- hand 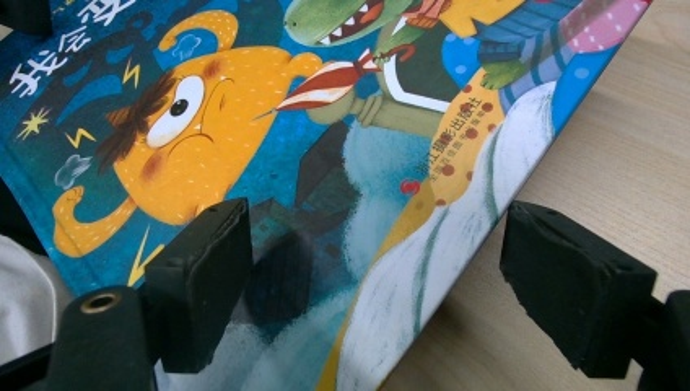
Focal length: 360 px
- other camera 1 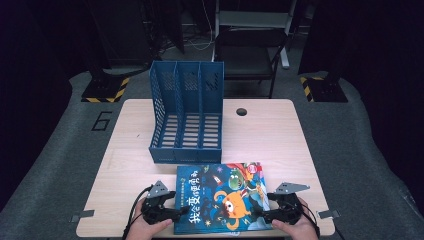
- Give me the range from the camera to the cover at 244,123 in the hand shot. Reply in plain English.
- The range from the camera to the cover at 244,123 in the hand shot is 11.8 centimetres.
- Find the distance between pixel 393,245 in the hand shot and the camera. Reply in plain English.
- Measured from the camera, pixel 393,245 in the hand shot is 8.4 centimetres away.
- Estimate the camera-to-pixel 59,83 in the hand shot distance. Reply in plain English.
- Along the camera's viewing axis, pixel 59,83 in the hand shot is 17.5 centimetres out.
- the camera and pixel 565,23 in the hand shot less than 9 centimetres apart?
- no
